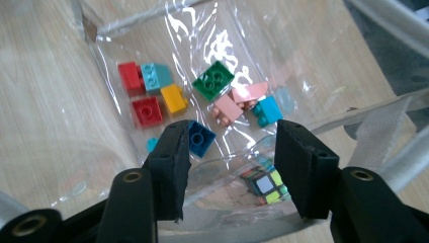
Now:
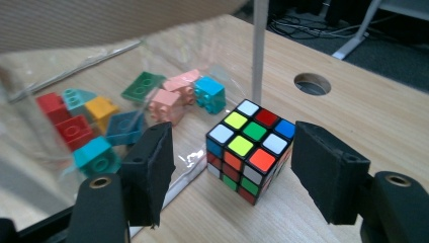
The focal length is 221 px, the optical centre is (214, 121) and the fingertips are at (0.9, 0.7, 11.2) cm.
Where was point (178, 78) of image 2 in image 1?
[247, 89]
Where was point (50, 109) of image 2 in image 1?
[130, 85]
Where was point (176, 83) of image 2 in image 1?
[243, 95]
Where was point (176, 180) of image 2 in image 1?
[216, 180]
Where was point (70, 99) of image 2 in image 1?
[148, 79]
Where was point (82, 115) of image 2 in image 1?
[156, 98]
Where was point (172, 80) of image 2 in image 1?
[241, 89]
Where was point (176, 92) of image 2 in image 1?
[240, 105]
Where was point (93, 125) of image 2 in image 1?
[166, 117]
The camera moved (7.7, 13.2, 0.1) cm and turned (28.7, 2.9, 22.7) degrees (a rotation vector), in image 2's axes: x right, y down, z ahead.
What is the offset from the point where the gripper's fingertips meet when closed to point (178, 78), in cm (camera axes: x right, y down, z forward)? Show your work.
Match in image 1: (247, 89)
Lens distortion: small
Corrected for the turn = (247, 89) rotated by (-28.7, -2.9, -22.7) degrees = (244, 191)
Parallax in y = 191 - 78 = 113 px
Pixels from centre = 191 - 121 = 70 px
Depth = (focal length · move down - pixels from centre · move ahead) / parallax = (221 · 13.2 - 70 · 0.1) / 113 = (2917.2 - 7) / 113 = 2910.2 / 113 = 25.8 cm
Right of the camera = (x - centre x) · depth / focal length = (178 - 214) · 25.8 / 221 = -4.2 cm
Down from the camera = (y - centre y) · depth / focal length = (78 - 121) · 25.8 / 221 = -5.0 cm
Offset = (right, down, depth) - fingertips = (-4.2, -5.0, 25.8) - (0.9, 0.7, 11.2) = (-5.1, -5.7, 14.6) cm
Between the fingers? no
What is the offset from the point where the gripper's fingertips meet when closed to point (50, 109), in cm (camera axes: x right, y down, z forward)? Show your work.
Match in image 1: (130, 85)
Lens distortion: small
Corrected for the turn = (130, 85) rotated by (-28.7, -2.9, -22.7) degrees = (124, 240)
Parallax in y = 240 - 109 = 131 px
Pixels from centre = 240 - 121 = 119 px
Depth = (focal length · move down - pixels from centre · move ahead) / parallax = (221 · 13.2 - 119 · 0.1) / 131 = (2917.2 - 11.9) / 131 = 2905.3 / 131 = 22.2 cm
Right of the camera ≈ -16.7 cm
Down from the camera ≈ -1.2 cm
Offset = (right, down, depth) - fingertips = (-16.7, -1.2, 22.2) - (0.9, 0.7, 11.2) = (-17.6, -1.9, 11.0) cm
Between the fingers? no
